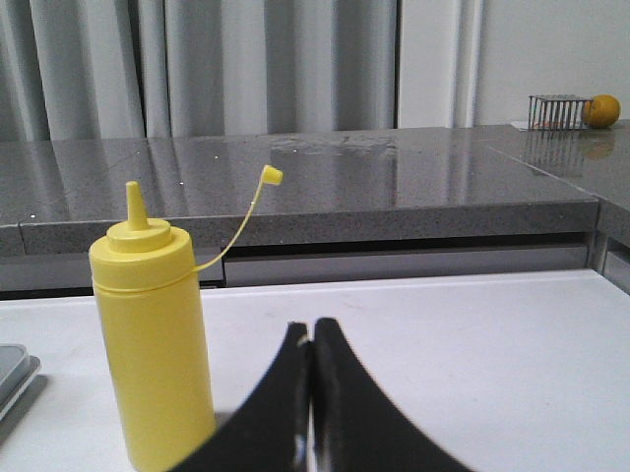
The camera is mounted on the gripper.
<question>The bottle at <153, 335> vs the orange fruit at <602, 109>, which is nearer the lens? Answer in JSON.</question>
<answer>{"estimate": "bottle"}</answer>
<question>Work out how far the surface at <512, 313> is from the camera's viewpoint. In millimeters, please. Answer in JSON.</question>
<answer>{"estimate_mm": 524}</answer>
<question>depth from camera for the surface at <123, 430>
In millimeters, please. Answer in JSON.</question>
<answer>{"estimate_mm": 336}</answer>
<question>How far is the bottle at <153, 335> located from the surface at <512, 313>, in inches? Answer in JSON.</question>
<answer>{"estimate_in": 15.2}</answer>
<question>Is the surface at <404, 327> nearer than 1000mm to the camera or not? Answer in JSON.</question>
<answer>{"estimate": true}</answer>
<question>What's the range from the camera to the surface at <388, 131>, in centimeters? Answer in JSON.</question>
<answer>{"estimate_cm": 111.9}</answer>
